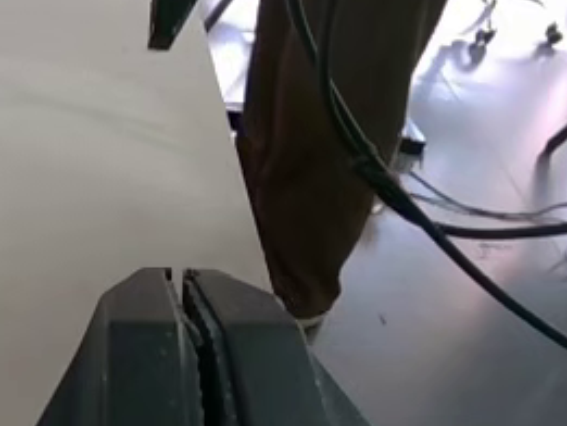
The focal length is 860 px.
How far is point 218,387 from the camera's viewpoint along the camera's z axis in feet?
0.235

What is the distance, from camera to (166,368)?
72 millimetres

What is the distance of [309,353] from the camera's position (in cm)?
7.6

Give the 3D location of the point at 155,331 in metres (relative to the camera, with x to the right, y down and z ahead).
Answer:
(-0.012, 0.011, 0.076)

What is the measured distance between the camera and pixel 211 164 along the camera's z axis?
41.9 cm

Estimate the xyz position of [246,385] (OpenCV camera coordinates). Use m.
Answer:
(-0.003, 0.014, 0.070)

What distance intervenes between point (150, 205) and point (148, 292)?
0.297 meters

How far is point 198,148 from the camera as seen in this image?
1.399 ft

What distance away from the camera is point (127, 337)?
74 millimetres

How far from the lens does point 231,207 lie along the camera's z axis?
0.396m

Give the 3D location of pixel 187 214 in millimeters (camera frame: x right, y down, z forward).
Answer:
(-43, 0, 380)

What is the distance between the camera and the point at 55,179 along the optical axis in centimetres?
36.7

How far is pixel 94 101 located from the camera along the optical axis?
1.408 feet
